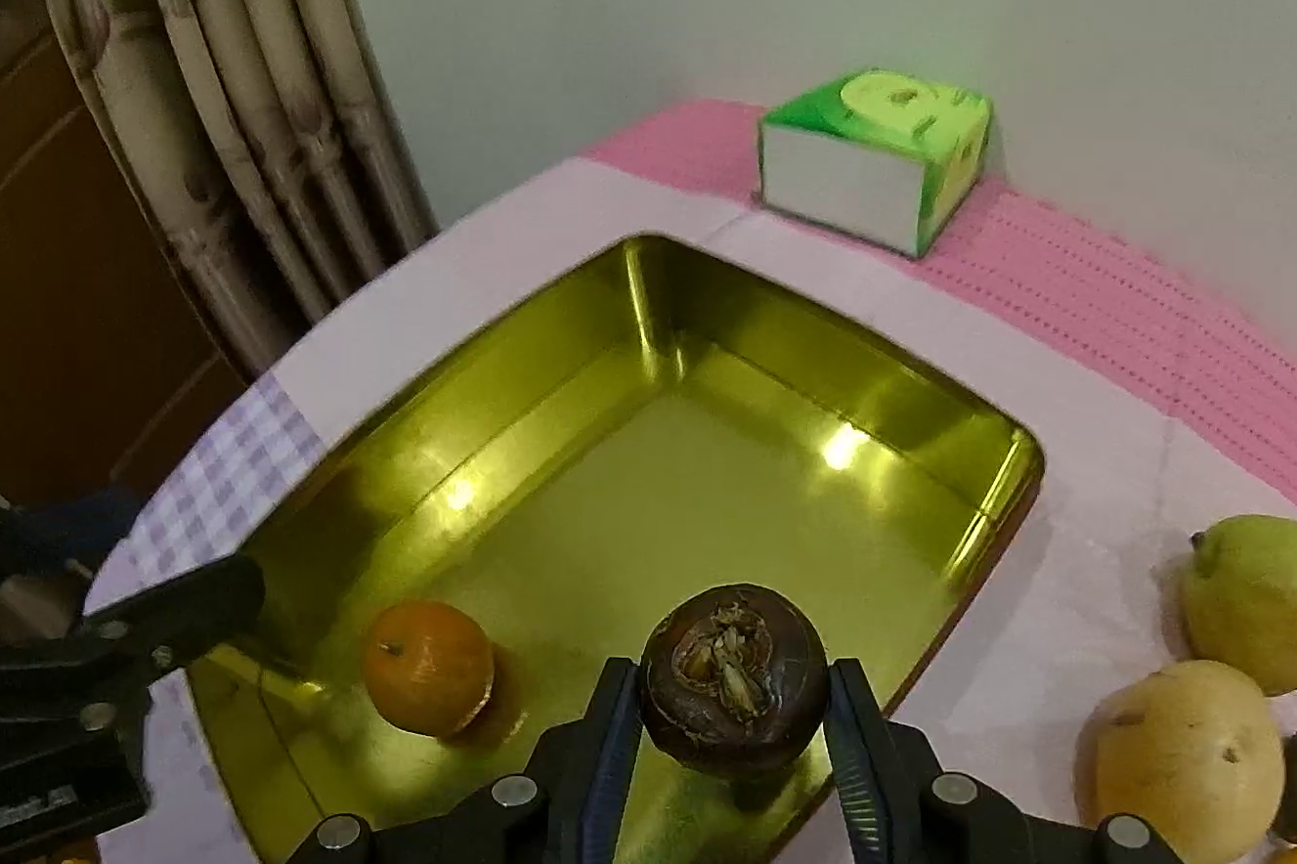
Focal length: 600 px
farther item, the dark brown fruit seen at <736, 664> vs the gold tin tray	the gold tin tray
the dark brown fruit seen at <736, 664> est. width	3.5 cm
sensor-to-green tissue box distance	24.5 cm
